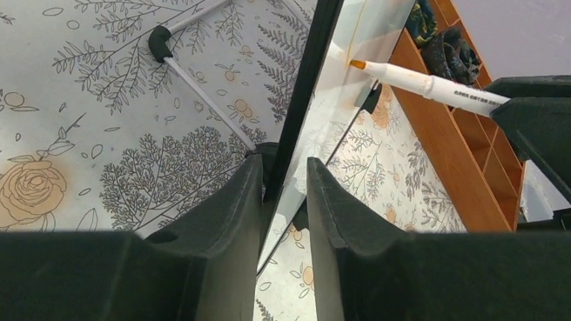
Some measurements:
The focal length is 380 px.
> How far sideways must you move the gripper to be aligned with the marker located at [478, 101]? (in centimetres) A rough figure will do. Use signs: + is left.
-8
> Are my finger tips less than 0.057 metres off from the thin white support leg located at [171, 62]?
no
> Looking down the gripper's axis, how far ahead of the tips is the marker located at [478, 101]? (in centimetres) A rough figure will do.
2
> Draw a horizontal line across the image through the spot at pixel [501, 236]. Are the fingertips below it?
no
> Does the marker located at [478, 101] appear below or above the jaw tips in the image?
above
